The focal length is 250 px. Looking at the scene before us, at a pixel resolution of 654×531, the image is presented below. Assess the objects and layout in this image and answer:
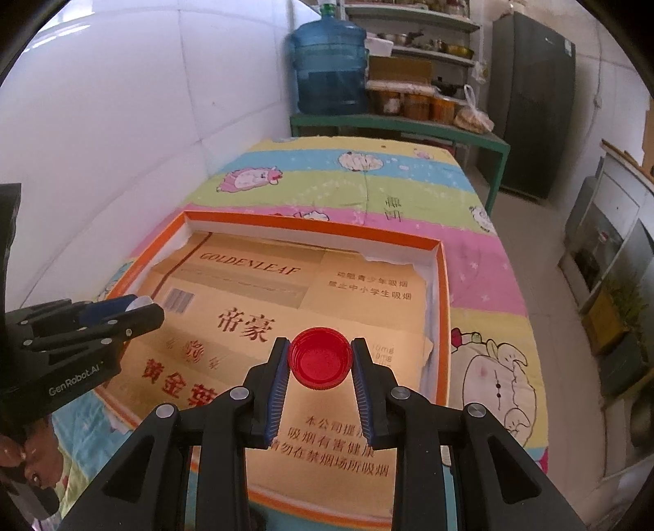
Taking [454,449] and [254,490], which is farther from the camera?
[254,490]

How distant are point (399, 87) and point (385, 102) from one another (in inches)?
3.32

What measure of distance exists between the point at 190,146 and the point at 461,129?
0.86 meters

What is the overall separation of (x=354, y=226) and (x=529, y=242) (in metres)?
1.45

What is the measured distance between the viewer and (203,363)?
0.17 metres

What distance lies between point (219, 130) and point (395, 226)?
43.4 centimetres

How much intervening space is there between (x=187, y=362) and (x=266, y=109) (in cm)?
71.9

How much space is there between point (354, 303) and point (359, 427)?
0.328 feet

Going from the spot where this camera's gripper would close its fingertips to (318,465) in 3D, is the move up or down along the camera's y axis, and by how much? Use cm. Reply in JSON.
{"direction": "down", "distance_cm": 7.8}

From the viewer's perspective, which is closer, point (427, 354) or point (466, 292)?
point (427, 354)

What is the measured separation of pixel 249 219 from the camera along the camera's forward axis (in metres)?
0.26

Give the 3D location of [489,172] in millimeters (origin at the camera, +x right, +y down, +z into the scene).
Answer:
(1331, -855, 1553)

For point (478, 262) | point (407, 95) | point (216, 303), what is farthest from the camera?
point (407, 95)

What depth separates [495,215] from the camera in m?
1.26

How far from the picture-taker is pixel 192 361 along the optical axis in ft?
0.57

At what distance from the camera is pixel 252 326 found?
0.19m

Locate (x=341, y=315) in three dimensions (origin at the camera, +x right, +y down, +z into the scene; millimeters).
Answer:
(15, 28, 198)

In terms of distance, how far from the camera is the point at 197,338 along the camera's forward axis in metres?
0.19

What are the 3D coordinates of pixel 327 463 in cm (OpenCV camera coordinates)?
(0.3, 11.3, 12.6)

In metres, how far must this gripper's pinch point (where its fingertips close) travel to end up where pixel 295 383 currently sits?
0.05

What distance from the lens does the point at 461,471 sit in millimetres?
46

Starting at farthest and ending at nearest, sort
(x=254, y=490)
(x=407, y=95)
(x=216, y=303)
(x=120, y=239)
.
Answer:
(x=407, y=95), (x=120, y=239), (x=216, y=303), (x=254, y=490)

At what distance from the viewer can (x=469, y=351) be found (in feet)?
0.57

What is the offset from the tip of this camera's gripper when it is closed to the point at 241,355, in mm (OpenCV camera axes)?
(-62, 20, 47)

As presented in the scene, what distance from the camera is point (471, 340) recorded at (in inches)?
7.09

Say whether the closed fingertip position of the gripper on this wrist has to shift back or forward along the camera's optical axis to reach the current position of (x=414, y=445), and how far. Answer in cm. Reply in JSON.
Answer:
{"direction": "back", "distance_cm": 7.9}

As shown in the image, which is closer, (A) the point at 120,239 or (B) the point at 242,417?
(B) the point at 242,417
